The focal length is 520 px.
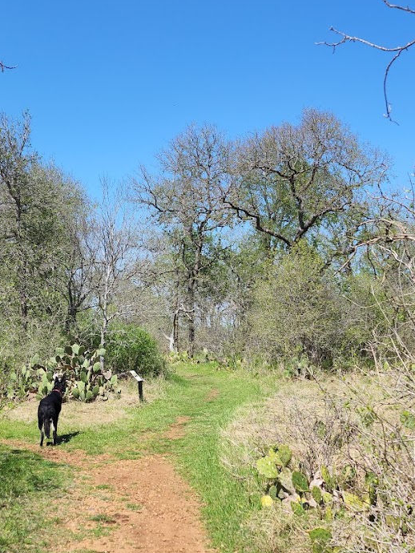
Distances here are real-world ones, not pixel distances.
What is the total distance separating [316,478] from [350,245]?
422cm

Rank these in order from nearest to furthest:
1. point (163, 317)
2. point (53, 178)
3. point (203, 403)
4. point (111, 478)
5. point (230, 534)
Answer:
point (230, 534)
point (111, 478)
point (203, 403)
point (53, 178)
point (163, 317)

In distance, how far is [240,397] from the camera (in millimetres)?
15872

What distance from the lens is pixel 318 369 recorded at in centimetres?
1803

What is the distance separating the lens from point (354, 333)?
58.0 feet

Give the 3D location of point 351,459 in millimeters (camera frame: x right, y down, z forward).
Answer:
(1534, 1986, 5573)

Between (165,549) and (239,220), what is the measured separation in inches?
944

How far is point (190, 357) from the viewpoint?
29.9 m

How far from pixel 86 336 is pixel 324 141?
16017 millimetres

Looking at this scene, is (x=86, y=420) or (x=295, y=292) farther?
(x=295, y=292)

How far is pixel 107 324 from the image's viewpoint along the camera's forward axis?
17.7m

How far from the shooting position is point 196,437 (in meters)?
10.9

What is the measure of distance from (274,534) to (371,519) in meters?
1.19

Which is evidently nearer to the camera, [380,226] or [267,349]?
[380,226]

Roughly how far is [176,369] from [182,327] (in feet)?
22.0

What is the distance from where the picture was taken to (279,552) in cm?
544

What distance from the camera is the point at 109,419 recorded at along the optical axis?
1261cm

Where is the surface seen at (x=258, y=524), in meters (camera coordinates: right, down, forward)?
(0.60, 2.99, 6.04)

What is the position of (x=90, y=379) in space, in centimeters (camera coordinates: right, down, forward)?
(-376, 330, 1595)

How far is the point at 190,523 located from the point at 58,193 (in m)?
14.0

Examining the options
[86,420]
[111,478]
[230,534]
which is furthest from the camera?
[86,420]

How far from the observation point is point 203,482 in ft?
25.9

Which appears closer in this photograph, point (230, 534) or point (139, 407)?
point (230, 534)
